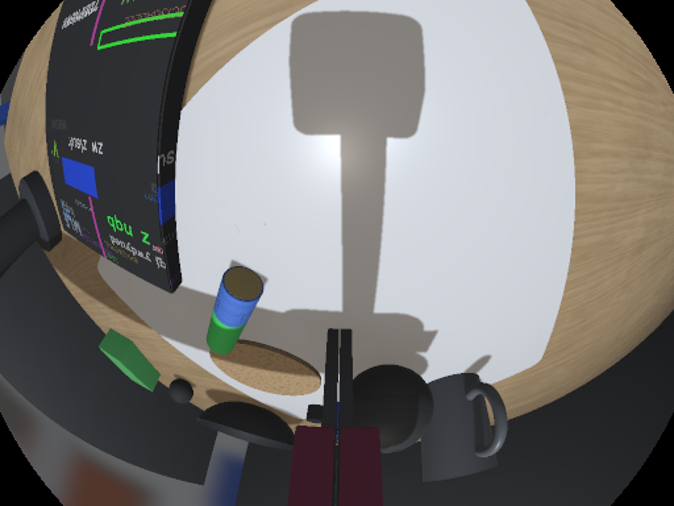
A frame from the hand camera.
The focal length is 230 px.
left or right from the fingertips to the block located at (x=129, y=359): left
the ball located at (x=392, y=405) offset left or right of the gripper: right: 31 millimeters
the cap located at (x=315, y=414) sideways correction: left: 26 millimeters
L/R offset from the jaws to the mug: right: 99 millimeters
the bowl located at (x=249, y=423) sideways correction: left: 107 millimeters
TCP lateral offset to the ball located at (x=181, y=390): left: 224 millimeters
